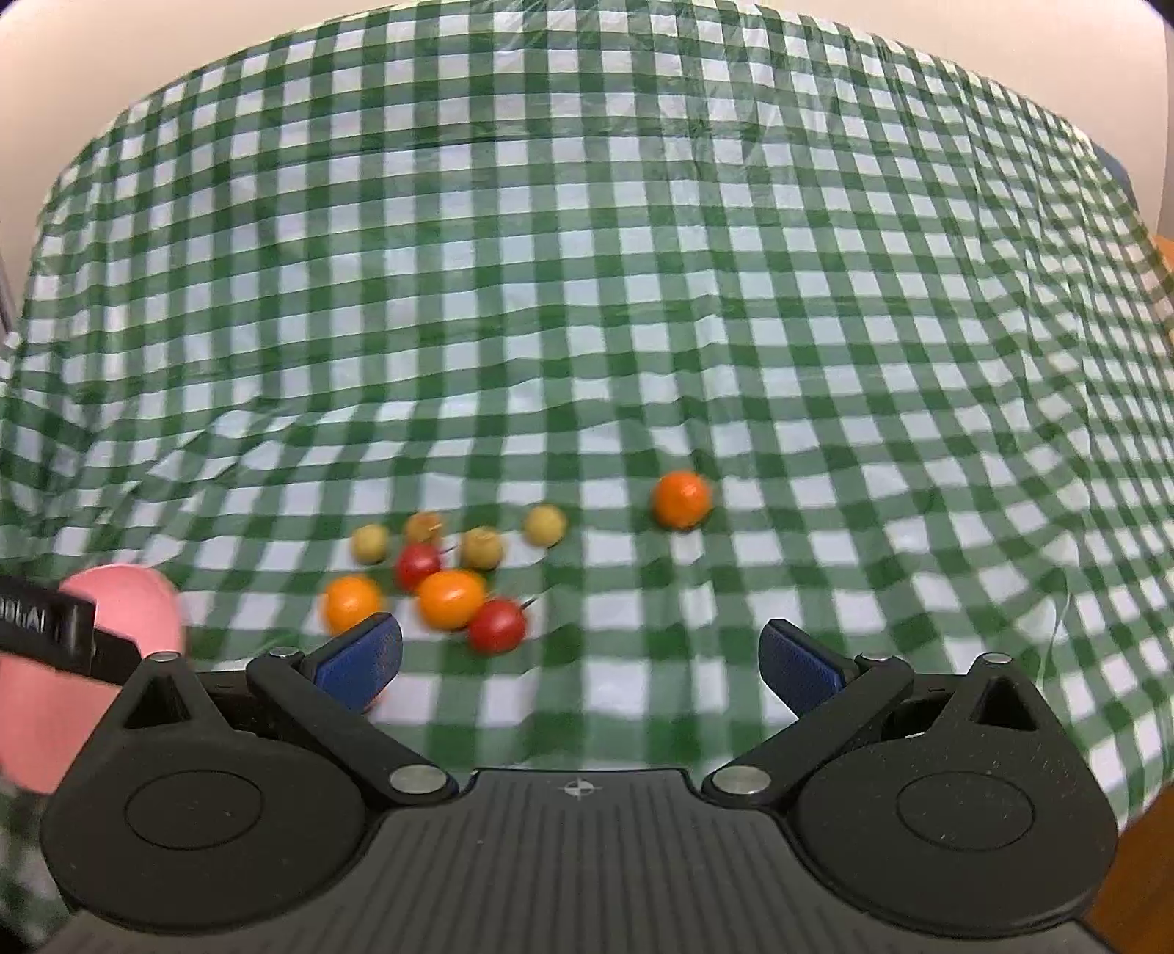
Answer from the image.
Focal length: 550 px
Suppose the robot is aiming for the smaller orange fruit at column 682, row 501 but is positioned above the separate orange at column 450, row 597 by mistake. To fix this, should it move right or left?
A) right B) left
A)
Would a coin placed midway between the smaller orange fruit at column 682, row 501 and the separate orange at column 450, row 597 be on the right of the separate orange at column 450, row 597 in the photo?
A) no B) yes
B)
